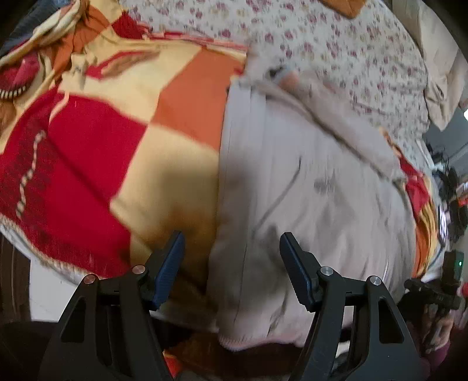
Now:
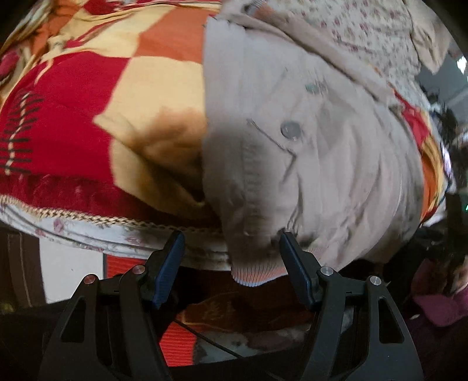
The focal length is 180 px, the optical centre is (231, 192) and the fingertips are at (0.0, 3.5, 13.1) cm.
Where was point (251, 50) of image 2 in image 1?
[270, 134]
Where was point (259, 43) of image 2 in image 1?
[279, 125]
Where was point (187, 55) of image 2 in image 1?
[204, 134]
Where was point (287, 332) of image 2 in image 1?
[273, 377]
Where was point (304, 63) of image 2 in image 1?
[318, 151]
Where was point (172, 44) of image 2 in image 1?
[191, 114]
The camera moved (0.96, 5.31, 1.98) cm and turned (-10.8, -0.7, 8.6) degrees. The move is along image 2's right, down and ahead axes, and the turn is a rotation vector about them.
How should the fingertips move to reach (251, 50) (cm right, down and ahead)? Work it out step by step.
Same point in image 1: (270, 134)
Lens distortion: too large to triangulate
Depth by eye ≈ 14.5 cm
Right of the camera ≈ 2.1 cm
Down from the camera ≈ -14.7 cm
Offset = (right, down, depth) − fingertips = (2.1, -14.7, 14.5) − (0.0, 3.5, 13.1) = (2.1, -18.2, 1.4) cm
Is that point where the fingertips would close? no
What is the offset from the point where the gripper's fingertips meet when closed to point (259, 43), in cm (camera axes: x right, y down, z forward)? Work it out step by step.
Same point in image 1: (279, 125)
Lens distortion: too large to triangulate
Depth by eye ≈ 15.3 cm
Right of the camera ≈ 3.2 cm
Down from the camera ≈ -17.0 cm
Offset = (right, down, depth) − fingertips = (3.2, -17.0, 15.3) − (0.0, 3.5, 13.1) = (3.2, -20.5, 2.2) cm
Is that point where the fingertips would close? no
